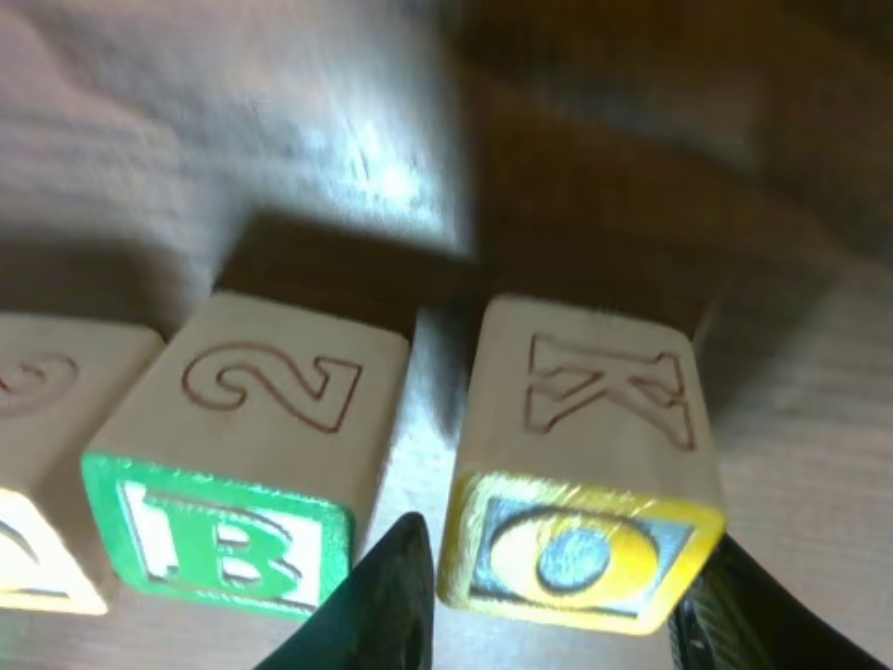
Q: Does the cube at (586, 520) measure wider than 1 centimetre across?
1) Yes
2) No
A: 1
Q: Figure out the length of the cube at (586, 520).
1) 2.2 centimetres
2) 1.2 centimetres
3) 4.1 centimetres
A: 3
Q: What is the distance between the camera and the cube at (586, 520)?
1) 4.5 centimetres
2) 6.6 centimetres
A: 2
